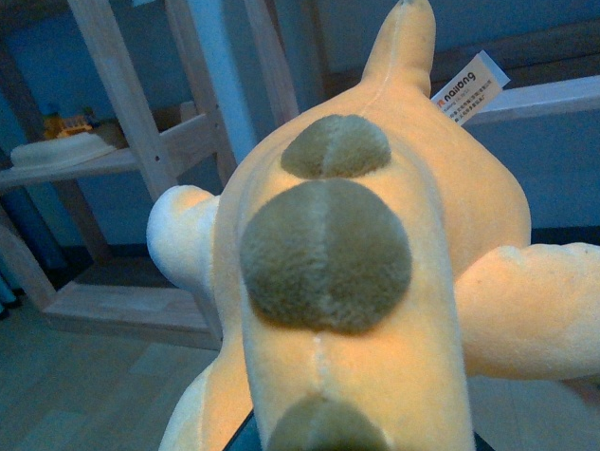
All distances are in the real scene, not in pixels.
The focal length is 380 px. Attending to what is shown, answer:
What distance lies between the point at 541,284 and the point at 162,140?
66.9 centimetres

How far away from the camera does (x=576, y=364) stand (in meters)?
0.103

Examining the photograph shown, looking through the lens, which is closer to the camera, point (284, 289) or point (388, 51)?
point (284, 289)

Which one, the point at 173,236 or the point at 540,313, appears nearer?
the point at 540,313

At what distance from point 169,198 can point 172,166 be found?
0.558m

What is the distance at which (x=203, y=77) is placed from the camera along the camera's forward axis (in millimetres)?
770

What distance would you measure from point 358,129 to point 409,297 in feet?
0.106

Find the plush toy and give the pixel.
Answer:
[376, 311]

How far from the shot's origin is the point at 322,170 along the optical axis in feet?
0.222

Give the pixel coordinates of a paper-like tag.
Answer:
(468, 87)

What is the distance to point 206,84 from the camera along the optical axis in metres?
0.776

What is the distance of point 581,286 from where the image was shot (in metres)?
0.107

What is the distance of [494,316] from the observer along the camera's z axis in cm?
10.6

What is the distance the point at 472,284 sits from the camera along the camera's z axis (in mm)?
110

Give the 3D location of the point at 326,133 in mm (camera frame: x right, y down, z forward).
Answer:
(5, -17, 71)

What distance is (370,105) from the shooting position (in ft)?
0.472

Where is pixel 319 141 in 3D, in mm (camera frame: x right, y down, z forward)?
(4, -15, 70)

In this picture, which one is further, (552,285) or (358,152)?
(552,285)
